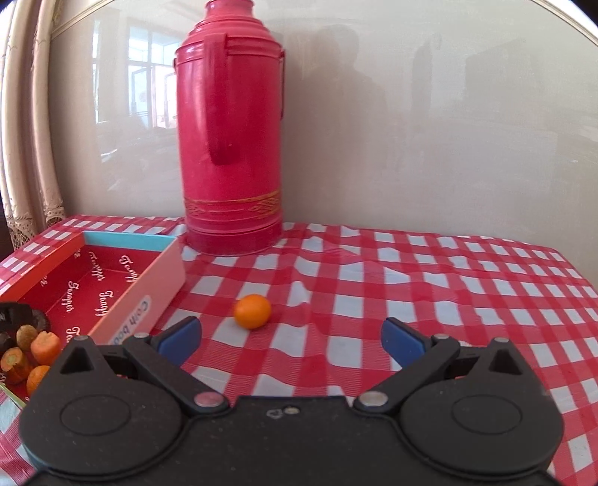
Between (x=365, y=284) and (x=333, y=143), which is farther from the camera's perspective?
(x=333, y=143)

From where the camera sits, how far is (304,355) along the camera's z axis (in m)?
0.219

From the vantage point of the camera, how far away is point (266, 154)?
33.9 cm

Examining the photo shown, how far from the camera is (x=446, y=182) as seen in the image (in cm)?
42.0

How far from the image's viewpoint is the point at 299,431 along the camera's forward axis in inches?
1.88

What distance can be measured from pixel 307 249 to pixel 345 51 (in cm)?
32.3

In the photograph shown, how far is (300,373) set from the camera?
0.204 m

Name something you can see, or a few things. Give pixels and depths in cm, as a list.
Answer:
- checked tablecloth (430, 299): 28.2 cm
- loose round orange (252, 310): 24.1 cm
- red plastic thermos (232, 150): 30.5 cm

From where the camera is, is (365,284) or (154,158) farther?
(154,158)

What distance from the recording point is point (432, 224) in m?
0.458

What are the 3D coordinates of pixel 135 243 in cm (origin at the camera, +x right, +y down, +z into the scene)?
(-19.2, -1.4, 30.2)

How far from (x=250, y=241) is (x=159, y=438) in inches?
13.18

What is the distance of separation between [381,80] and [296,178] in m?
0.222

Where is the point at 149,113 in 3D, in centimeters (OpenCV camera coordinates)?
(-28.0, -27.6, 44.3)

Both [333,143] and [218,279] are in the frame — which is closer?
[218,279]

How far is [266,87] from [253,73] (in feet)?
0.086

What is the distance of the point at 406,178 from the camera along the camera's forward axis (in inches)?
16.97

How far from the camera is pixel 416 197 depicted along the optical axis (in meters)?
0.443
